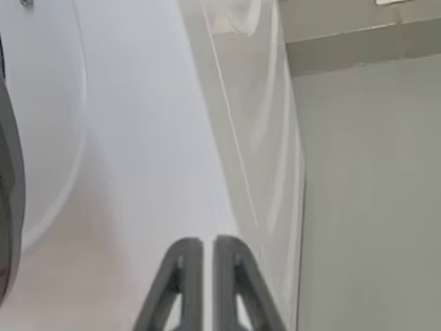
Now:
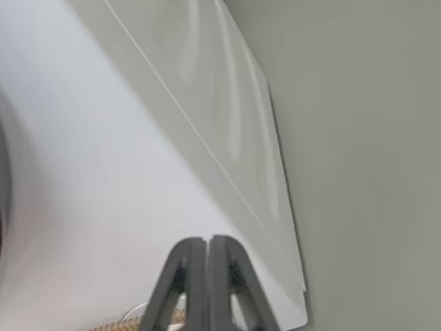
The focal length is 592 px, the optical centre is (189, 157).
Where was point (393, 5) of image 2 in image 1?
[440, 137]
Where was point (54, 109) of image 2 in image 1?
[139, 141]
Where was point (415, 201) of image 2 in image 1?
[416, 329]
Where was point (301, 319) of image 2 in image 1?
out of view
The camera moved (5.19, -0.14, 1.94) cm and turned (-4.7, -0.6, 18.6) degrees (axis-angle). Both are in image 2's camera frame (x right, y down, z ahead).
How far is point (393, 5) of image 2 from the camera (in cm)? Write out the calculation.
Match in image 1: (440, 137)
Lens distortion: small
Corrected for the turn = (440, 137) rotated by (4.7, 0.6, -18.6) degrees = (423, 7)
Disparity in x = 423 - 393 = 30 px
Pixels from centre = 423 - 189 = 234 px
Depth = (focal length × move right - pixels from centre × move ahead) / disparity = (592 × 5.19 - 234 × 1.94) / 30 = (3072.48 - 453.96) / 30 = 2618.52 / 30 = 87.3 cm
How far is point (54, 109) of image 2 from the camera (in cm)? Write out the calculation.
Match in image 1: (139, 141)
Lens distortion: small
Corrected for the turn = (139, 141) rotated by (4.7, 0.6, -18.6) degrees = (135, 109)
Disparity in x = 135 - 54 = 81 px
Pixels from centre = 135 - 189 = -54 px
Depth = (focal length × move right - pixels from centre × move ahead) / disparity = (592 × 5.19 - (-54) × 1.94) / 81 = (3072.48 - (-104.76)) / 81 = 3177.24 / 81 = 39.2 cm
